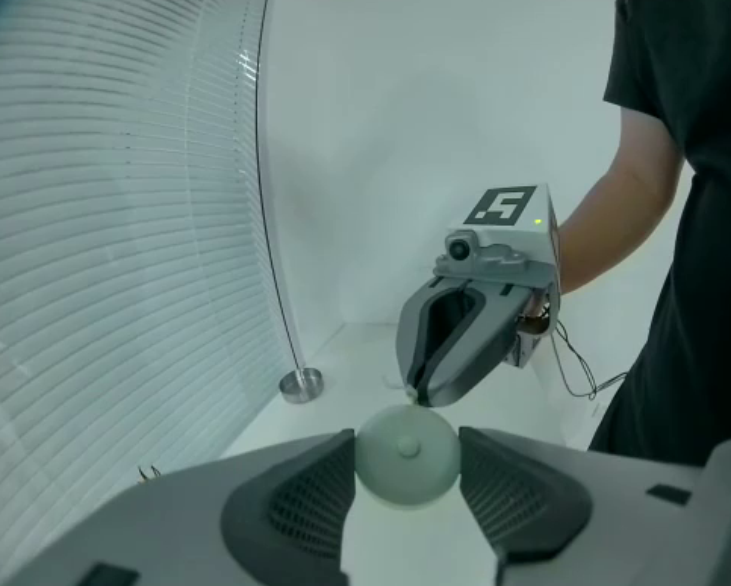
Comparing the case near (x=406, y=459) with the thin pole near (x=294, y=355), the object at greater depth is the thin pole.
The spot at pixel (x=466, y=129) is at a depth of 55 cm.
From the viewpoint of this photo, the spot at pixel (x=318, y=264) is 72 cm away.
The picture puts the spot at pixel (x=462, y=515) at a depth of 20 cm.
In camera coordinates, the spot at pixel (x=215, y=394) has a depth of 40 cm.
